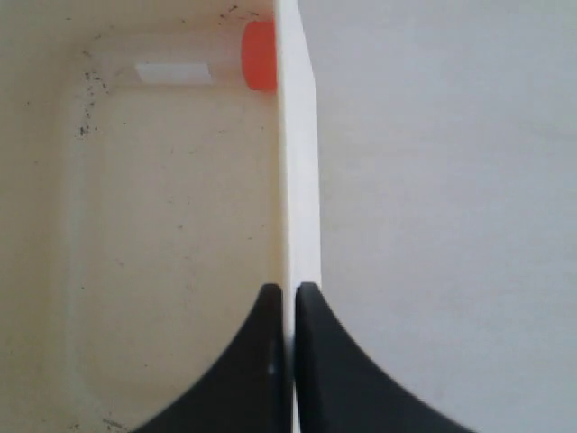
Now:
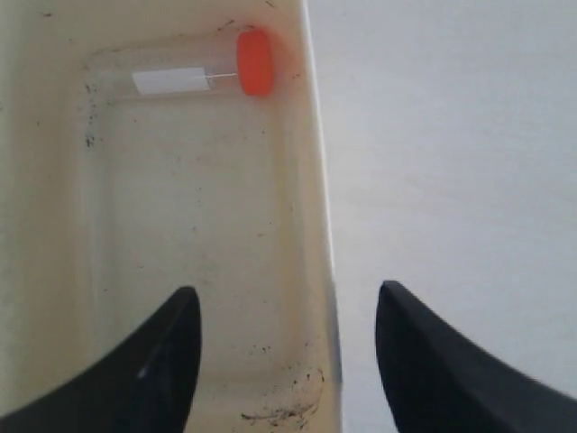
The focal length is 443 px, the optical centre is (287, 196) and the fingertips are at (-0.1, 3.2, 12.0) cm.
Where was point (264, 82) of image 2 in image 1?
[268, 77]
